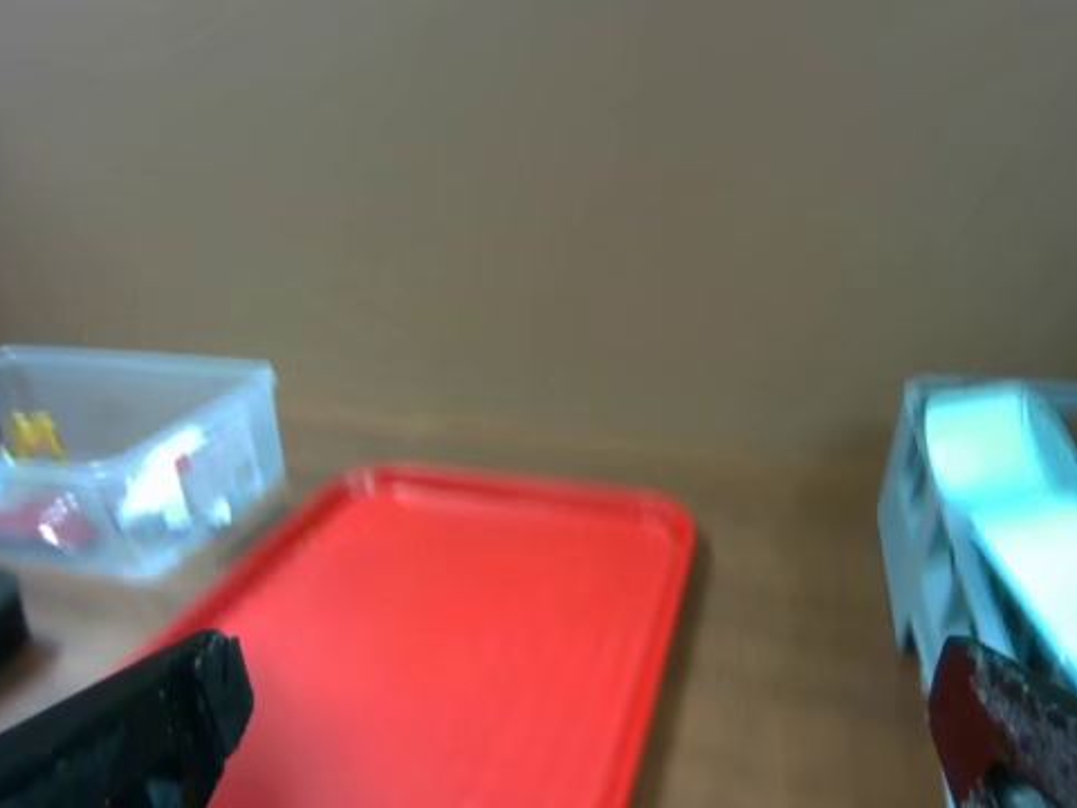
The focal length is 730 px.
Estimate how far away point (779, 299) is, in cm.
59.2
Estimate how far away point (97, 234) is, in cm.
77.2
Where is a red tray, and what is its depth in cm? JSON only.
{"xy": [454, 629], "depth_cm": 45.2}
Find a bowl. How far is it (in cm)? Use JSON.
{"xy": [1039, 559], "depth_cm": 29.5}
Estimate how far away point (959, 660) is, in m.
0.089
